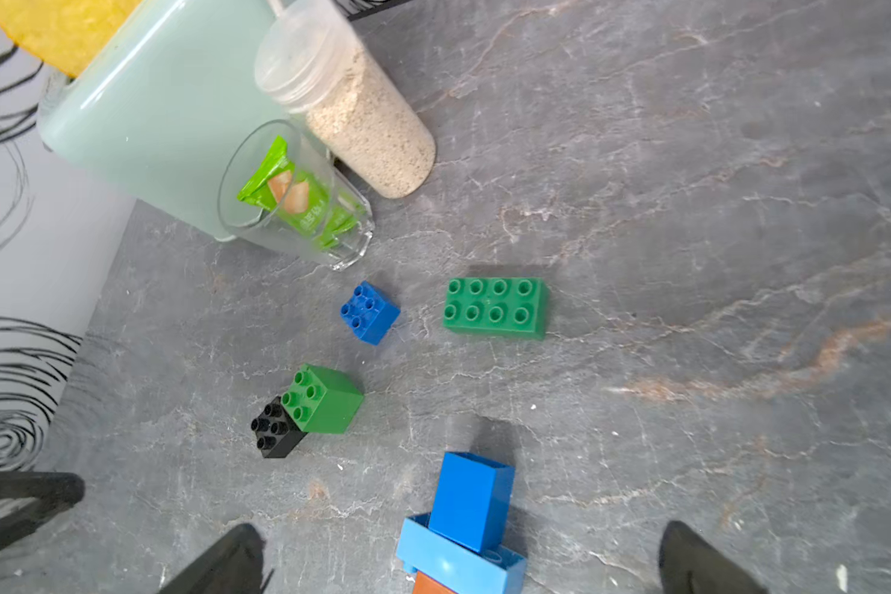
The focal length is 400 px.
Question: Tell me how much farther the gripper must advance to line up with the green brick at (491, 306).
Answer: about 0.164 m

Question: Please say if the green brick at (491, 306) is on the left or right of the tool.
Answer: right

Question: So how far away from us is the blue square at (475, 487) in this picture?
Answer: about 0.214 m

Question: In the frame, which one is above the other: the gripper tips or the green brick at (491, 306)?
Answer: the green brick at (491, 306)

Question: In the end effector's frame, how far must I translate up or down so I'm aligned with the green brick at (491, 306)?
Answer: 0.022 m down

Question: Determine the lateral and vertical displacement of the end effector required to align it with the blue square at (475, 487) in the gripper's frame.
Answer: 0.006 m right; 0.085 m down

